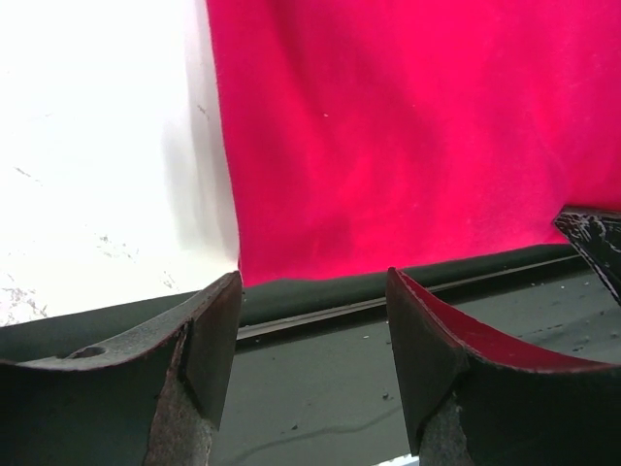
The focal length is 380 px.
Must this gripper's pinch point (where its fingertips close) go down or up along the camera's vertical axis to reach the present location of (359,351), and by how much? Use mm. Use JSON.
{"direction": "down", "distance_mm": 48}

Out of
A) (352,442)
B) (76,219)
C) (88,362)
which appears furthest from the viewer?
(352,442)

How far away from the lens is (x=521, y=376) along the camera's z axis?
0.051 meters

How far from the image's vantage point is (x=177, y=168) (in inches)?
6.15

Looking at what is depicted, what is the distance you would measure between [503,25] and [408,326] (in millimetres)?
140

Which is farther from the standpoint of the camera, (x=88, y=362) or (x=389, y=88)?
(x=389, y=88)

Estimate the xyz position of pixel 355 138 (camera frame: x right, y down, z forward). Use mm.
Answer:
(17, -42, 168)

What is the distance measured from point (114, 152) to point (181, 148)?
0.025 m

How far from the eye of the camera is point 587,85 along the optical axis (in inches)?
7.34

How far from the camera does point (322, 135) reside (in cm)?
16.4

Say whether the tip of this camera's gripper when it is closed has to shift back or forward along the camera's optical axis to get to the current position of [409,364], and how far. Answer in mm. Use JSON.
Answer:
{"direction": "back", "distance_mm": 38}

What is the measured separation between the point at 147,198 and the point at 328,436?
175mm

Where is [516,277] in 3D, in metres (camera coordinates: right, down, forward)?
(0.125, 0.027, 0.236)

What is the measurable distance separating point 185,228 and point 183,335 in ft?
0.286

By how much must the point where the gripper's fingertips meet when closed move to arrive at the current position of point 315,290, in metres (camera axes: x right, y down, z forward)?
(0.002, 0.010, 0.047)

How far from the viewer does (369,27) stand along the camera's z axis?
0.491 feet

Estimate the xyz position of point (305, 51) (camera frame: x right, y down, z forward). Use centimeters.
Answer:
(-0.4, -7.2, 14.9)

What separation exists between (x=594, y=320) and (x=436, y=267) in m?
0.141

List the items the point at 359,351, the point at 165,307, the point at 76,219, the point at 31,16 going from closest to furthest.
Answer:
the point at 31,16 → the point at 76,219 → the point at 165,307 → the point at 359,351

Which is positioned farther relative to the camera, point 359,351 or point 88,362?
point 359,351

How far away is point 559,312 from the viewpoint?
251 millimetres

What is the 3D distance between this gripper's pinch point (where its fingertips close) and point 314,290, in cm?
4.8

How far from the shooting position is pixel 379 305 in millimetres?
213

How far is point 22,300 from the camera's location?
15.9cm

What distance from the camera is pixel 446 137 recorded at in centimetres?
17.8

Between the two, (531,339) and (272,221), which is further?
(531,339)

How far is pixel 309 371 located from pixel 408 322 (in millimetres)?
115
